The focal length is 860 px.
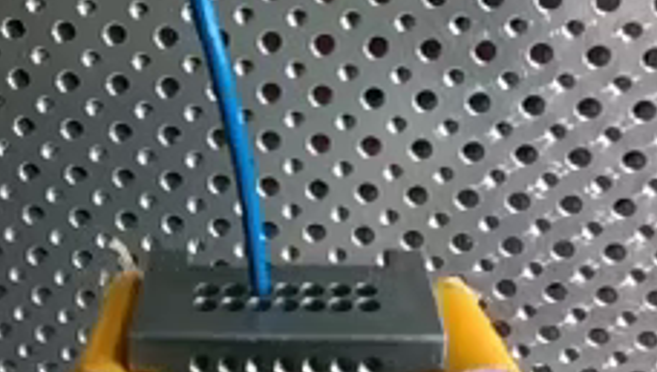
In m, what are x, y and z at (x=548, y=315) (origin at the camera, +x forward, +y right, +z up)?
(0.373, 0.093, -0.055)

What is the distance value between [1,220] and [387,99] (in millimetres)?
172

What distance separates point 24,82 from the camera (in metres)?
0.343

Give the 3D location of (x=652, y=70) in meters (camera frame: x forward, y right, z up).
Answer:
(0.328, 0.119, 0.042)

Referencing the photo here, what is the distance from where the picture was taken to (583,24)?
323 millimetres

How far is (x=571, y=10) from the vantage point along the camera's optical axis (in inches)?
12.57

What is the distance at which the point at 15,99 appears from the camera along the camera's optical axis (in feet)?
1.121

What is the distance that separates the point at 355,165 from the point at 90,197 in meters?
0.112

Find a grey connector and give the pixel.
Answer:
(286, 321)

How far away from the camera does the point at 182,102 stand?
1.113ft

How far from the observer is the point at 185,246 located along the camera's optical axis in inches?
14.44

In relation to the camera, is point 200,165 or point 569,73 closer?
point 569,73

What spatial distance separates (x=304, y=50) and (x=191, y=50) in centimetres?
4.3

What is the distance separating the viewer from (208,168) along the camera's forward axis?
350mm

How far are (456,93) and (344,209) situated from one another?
2.63 inches

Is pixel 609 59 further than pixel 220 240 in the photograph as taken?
No

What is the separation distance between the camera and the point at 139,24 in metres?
0.327
